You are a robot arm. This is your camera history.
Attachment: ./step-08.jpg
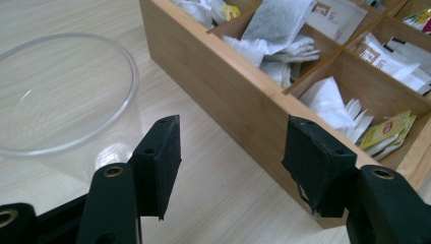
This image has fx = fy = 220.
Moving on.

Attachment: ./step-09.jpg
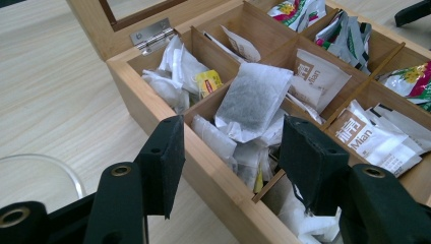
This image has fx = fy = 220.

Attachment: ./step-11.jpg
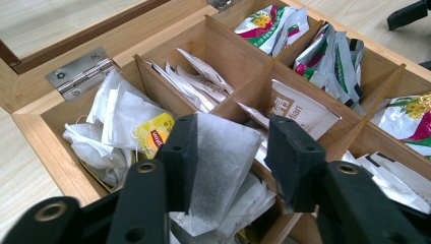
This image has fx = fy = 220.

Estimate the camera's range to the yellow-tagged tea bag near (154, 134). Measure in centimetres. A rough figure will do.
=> 14 centimeters
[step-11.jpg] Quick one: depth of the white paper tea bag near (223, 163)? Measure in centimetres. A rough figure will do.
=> 10 centimeters
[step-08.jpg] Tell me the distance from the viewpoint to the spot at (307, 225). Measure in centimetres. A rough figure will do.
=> 16 centimeters
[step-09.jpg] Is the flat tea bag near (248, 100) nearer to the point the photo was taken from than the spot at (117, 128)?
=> Yep
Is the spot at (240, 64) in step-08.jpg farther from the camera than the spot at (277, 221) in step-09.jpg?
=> Yep
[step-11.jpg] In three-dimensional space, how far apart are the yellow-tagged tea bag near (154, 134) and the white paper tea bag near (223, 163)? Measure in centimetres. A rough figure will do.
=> 6 centimeters
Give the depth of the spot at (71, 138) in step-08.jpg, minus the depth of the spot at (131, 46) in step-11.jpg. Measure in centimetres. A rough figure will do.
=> 3 centimeters
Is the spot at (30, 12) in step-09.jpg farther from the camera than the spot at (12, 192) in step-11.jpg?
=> Yep
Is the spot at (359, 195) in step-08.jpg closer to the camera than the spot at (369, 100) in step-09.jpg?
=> Yep
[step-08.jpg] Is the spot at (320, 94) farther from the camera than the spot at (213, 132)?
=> Nope
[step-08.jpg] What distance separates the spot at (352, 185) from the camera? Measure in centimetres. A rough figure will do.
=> 7 centimeters
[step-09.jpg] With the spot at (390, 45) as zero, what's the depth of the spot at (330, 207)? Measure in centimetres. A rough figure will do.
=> -13 centimeters
